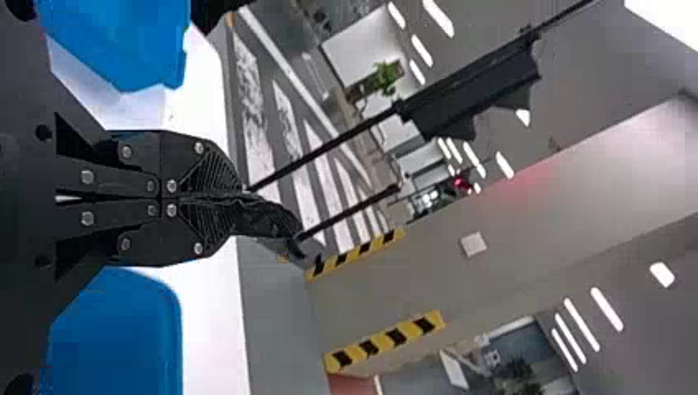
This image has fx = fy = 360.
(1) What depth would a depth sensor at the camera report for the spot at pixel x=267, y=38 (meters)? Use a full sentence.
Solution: Measured from the camera, the spot at pixel x=267, y=38 is 5.27 metres away.
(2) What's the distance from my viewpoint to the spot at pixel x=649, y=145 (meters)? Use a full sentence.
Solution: The z-distance from the camera to the spot at pixel x=649, y=145 is 2.05 metres.
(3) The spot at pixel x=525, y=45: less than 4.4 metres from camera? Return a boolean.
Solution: True
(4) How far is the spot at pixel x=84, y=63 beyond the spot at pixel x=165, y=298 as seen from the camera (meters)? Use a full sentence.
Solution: The depth gap between the spot at pixel x=165, y=298 and the farther spot at pixel x=84, y=63 is 0.15 metres.
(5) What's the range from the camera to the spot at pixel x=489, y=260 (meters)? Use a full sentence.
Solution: From the look of it, the spot at pixel x=489, y=260 is 2.12 metres from the camera.
